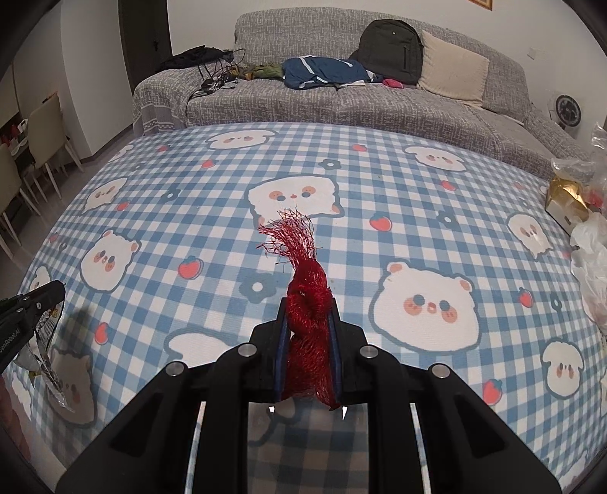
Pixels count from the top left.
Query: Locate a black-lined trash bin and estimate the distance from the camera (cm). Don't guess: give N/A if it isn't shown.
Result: N/A
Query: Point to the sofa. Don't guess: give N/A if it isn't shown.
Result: column 343, row 102
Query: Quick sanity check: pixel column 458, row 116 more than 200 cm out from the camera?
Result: nope
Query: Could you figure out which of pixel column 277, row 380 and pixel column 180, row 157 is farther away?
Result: pixel column 180, row 157
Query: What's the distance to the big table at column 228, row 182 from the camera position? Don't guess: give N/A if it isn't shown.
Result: 28.0 cm
